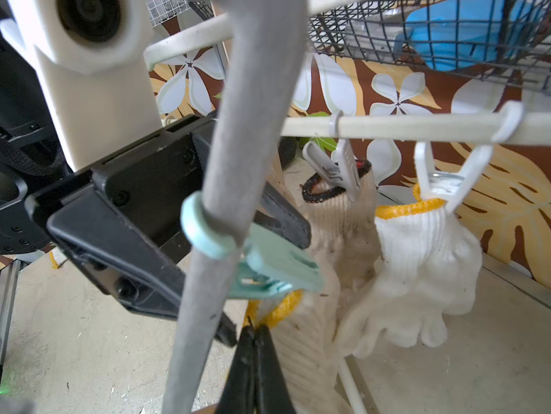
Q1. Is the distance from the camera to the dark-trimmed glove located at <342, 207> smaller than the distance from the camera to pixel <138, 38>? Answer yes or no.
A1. No.

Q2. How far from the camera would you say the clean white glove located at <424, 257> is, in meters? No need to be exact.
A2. Approx. 0.16 meters.

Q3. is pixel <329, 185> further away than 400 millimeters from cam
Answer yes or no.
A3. No.

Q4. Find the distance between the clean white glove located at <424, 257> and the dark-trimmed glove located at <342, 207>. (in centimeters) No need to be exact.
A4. Approx. 6 centimeters.

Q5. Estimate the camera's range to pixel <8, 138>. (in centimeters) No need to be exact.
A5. Approx. 13 centimeters.

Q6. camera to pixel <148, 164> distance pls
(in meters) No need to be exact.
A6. Approx. 0.11 meters.

